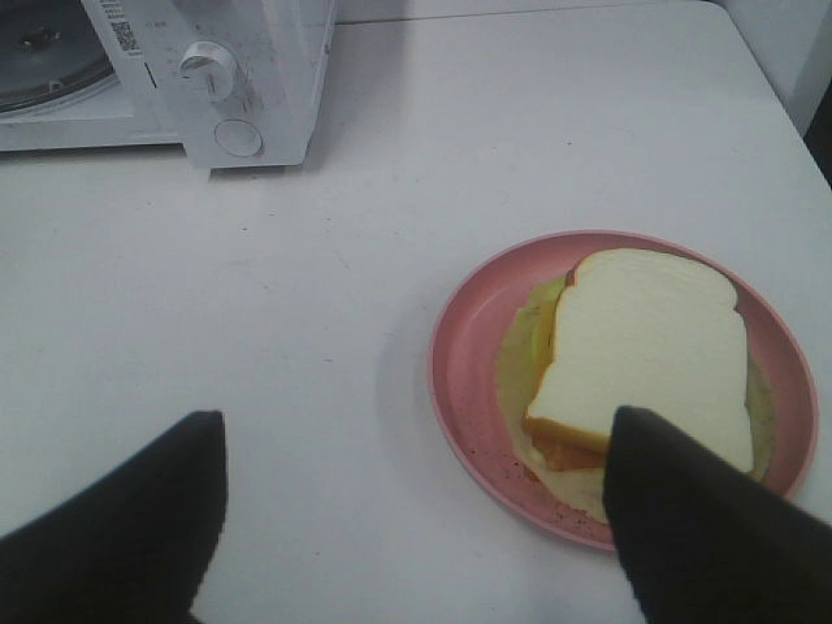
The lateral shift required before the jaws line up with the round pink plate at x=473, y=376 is 41 mm right.
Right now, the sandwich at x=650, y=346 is 263 mm from the gripper tips.
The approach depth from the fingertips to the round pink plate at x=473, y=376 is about 253 mm.
